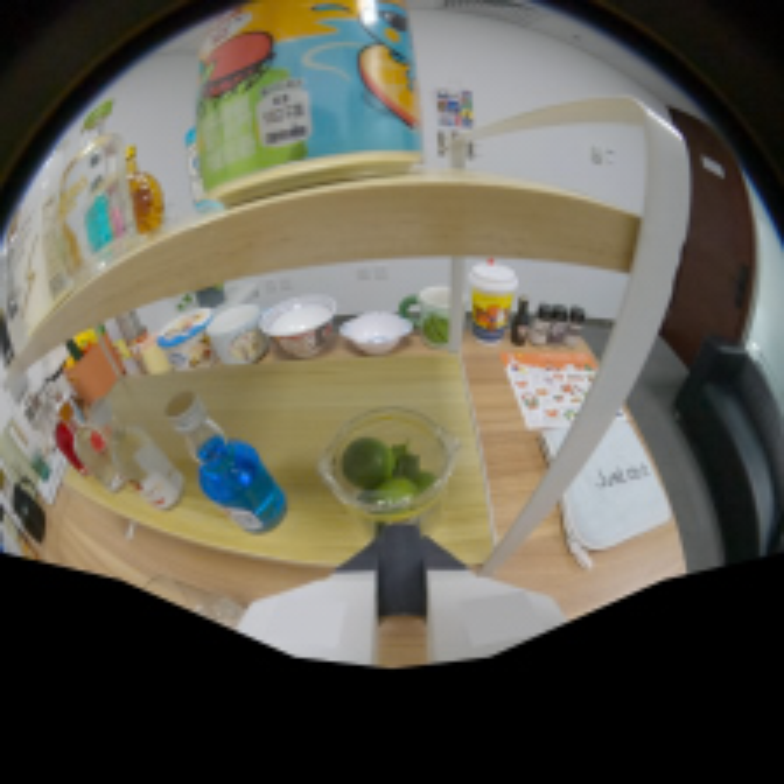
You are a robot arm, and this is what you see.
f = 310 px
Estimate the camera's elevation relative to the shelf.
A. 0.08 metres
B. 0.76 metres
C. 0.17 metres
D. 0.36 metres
C
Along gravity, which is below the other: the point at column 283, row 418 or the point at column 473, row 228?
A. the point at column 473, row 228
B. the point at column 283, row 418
B
